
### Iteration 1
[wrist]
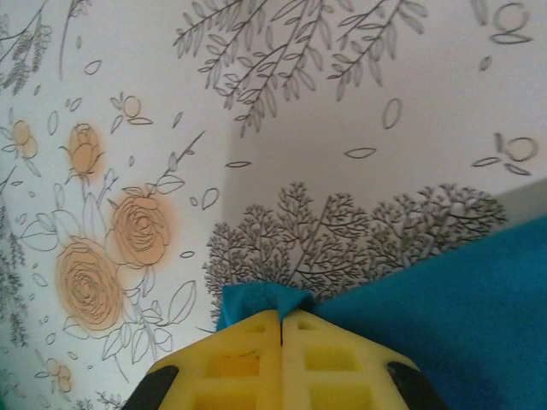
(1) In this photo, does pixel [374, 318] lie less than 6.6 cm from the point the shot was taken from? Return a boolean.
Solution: false

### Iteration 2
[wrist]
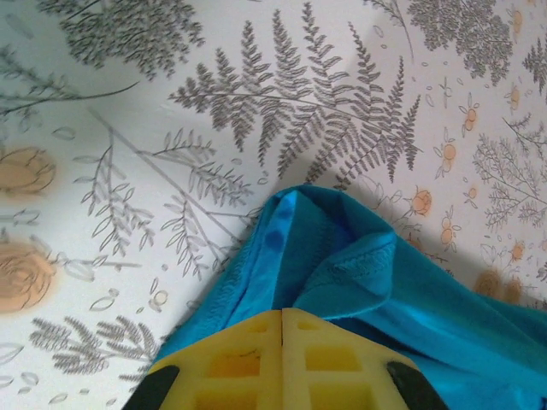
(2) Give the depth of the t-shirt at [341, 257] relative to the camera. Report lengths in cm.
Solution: 16
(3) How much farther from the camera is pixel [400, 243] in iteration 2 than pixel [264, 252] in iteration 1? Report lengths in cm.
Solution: 10

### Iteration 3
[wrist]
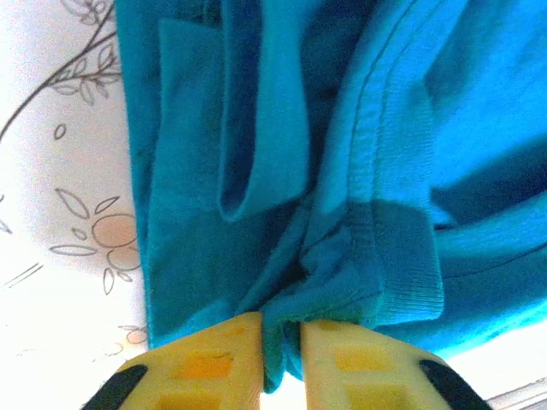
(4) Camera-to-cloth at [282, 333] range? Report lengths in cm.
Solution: 8
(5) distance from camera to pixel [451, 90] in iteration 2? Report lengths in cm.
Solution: 23
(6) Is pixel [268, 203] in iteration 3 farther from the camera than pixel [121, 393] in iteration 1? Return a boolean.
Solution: false
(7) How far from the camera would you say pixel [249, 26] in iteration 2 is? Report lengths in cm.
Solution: 16
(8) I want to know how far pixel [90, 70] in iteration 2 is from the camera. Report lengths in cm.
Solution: 13
